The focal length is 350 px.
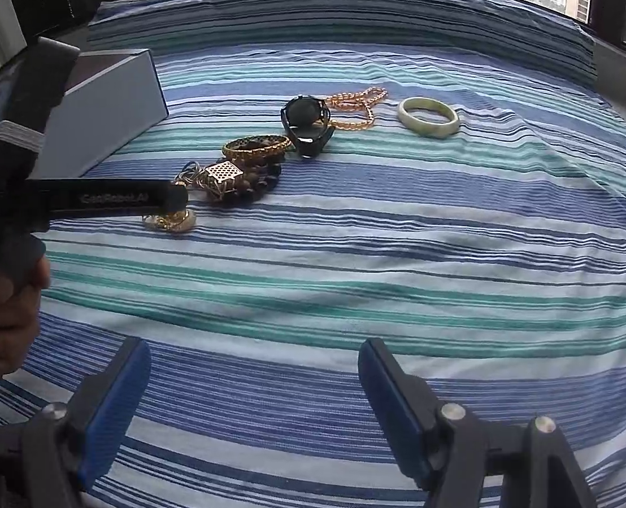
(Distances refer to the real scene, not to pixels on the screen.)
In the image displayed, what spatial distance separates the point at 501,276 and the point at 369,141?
0.636 feet

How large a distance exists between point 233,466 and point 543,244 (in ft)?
0.944

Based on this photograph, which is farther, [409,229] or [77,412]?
[409,229]

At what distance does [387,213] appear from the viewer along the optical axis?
0.279 meters

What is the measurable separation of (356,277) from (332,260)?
0.072ft

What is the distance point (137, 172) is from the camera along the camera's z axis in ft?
1.076

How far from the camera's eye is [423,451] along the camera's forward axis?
72mm

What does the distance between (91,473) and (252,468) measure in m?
0.119

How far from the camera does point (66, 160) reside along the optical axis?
1.002 ft

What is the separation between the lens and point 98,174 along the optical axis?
1.085ft

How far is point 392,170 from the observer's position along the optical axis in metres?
0.317

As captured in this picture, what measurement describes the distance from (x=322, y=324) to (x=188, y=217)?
0.141 m

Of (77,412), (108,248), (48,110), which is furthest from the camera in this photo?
(108,248)

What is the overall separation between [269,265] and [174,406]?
4.63 inches

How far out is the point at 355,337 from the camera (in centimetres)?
21.0

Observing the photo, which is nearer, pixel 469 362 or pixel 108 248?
pixel 469 362

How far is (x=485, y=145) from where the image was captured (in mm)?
349

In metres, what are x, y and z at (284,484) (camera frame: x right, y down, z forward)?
(-0.010, 0.120, 0.153)

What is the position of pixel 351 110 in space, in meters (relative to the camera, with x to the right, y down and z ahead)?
(0.051, -0.172, 0.394)

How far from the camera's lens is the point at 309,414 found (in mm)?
179

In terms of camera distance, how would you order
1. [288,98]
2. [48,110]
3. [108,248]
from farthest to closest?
[288,98] > [108,248] > [48,110]

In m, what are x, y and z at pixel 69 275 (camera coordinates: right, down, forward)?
(-0.202, 0.020, 0.239)
